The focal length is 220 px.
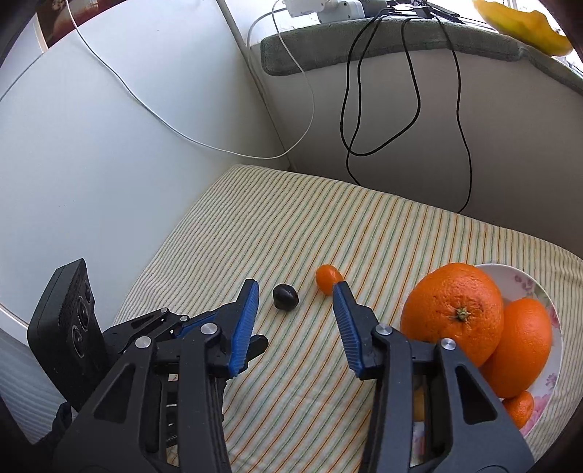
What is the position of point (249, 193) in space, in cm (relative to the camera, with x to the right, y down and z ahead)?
(-6.6, -5.6, 33.0)

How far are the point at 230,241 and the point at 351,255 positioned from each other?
6.01 inches

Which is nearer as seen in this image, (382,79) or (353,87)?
(382,79)

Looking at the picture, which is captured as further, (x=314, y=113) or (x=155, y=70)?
(x=314, y=113)

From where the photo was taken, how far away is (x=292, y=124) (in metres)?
0.430

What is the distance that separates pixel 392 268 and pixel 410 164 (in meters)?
0.236

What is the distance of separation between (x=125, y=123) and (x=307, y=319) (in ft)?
1.133

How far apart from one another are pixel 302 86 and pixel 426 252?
13.06 inches

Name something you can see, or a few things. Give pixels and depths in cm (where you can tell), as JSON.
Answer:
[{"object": "dark plum", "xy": [285, 297], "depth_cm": 19.6}, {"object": "white plate", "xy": [525, 280]}, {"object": "small mandarin", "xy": [328, 278], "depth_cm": 19.2}]

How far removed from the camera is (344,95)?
1.004ft

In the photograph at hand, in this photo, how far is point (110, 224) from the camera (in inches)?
9.90

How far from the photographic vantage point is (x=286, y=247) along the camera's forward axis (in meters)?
0.250

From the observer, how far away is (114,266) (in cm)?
26.8

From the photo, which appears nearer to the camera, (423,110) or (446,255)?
(446,255)

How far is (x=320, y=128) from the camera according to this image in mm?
392

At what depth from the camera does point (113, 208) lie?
25.0cm

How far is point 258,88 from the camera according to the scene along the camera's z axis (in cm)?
39.7

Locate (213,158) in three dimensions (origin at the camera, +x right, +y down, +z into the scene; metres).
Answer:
(-0.145, -0.131, 0.376)
